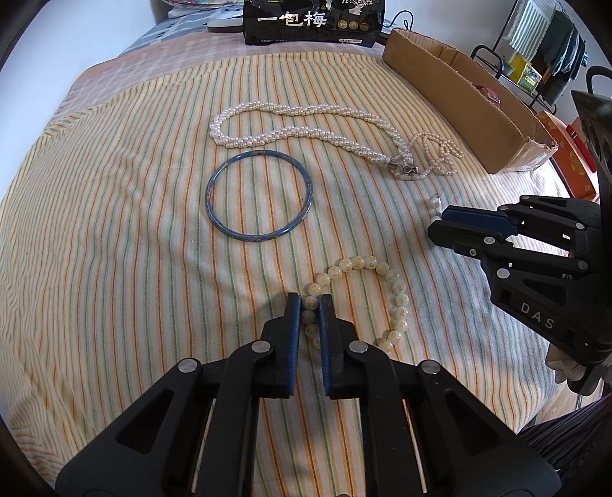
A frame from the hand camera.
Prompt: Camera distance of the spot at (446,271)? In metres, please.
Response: 0.138 m

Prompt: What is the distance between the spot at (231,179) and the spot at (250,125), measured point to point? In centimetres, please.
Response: 5.9 cm

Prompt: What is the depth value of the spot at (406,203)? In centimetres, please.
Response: 15.6 cm

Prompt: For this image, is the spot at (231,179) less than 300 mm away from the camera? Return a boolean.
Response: True

